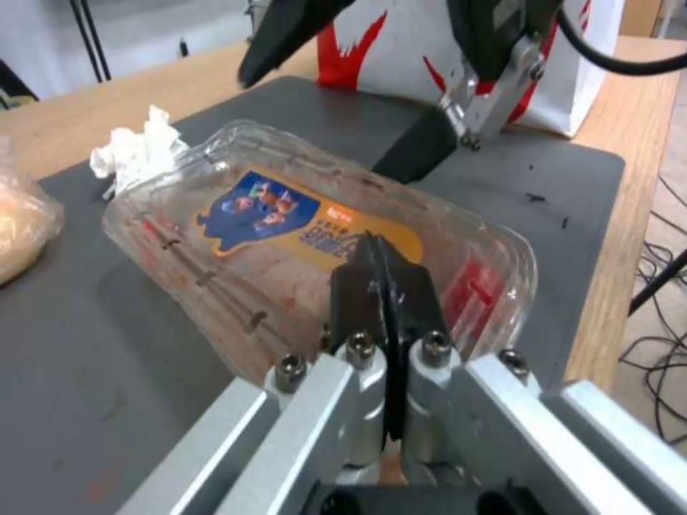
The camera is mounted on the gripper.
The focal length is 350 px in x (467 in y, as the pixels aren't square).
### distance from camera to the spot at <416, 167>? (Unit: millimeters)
189 millimeters

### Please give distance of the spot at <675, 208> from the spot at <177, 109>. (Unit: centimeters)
196.9 centimeters

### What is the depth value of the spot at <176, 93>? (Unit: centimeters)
44.6 centimeters

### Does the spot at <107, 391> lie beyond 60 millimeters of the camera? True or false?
true

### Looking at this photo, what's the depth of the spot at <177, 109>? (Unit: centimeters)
40.2 centimeters

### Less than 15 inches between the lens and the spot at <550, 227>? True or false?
true

